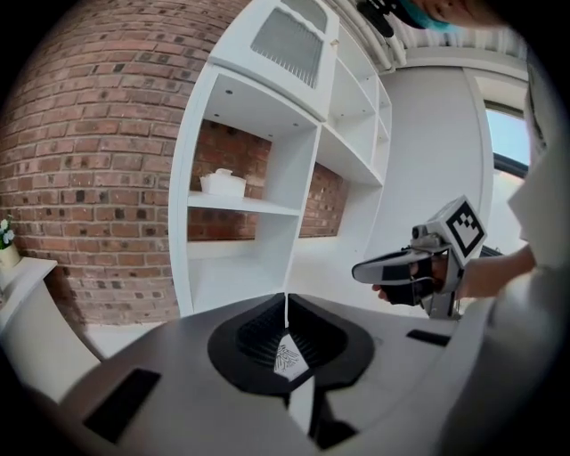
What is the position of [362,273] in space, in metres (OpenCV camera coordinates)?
(0.106, 0.064, 0.164)

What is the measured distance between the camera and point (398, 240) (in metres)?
0.692

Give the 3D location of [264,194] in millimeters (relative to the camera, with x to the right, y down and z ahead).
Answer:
(-76, -122, 486)

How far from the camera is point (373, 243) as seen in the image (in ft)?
2.655

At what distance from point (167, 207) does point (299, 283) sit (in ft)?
1.806

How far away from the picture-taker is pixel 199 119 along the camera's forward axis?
157mm

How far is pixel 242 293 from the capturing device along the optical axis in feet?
1.101

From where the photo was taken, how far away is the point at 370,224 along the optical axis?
82.1 cm

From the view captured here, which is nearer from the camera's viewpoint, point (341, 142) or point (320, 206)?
point (341, 142)

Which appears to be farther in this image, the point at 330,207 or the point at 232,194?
the point at 330,207

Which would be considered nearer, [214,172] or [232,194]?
[232,194]

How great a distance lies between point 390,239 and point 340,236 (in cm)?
36.1

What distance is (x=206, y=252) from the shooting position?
447 mm

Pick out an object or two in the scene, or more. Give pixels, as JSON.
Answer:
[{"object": "marker cube", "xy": [464, 227]}]

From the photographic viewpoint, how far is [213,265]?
1.379 feet

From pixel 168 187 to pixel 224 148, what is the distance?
25.2 cm

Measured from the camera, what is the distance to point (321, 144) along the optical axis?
1.448 ft

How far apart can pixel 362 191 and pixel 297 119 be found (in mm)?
773
